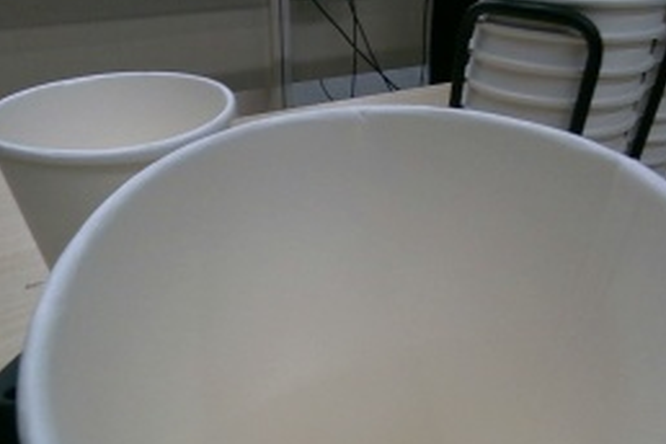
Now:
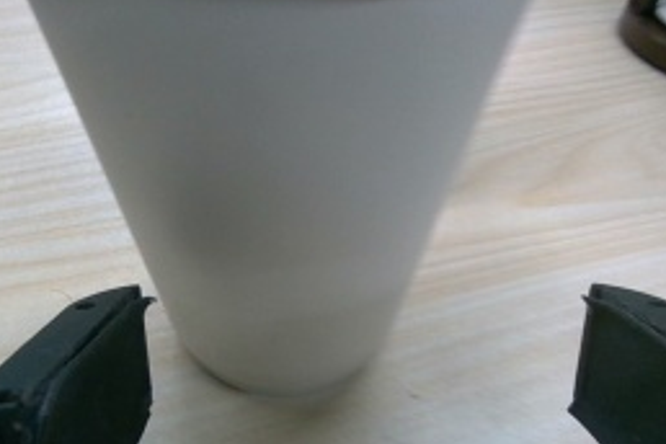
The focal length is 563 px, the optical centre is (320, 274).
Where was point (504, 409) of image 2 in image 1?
out of view
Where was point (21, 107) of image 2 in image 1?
out of view
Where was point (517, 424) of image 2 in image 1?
out of view
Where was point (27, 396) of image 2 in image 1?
on the gripper
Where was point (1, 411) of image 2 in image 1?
on the gripper
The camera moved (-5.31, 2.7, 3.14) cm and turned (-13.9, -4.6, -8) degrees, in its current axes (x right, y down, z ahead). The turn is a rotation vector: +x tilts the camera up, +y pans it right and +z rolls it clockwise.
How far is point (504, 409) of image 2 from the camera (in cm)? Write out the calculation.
In image 1: out of view, so can't triangulate
Estimated depth ≈ 14.1 cm
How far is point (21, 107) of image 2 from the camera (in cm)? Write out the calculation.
In image 1: out of view, so can't triangulate
Estimated depth ≈ 22.1 cm
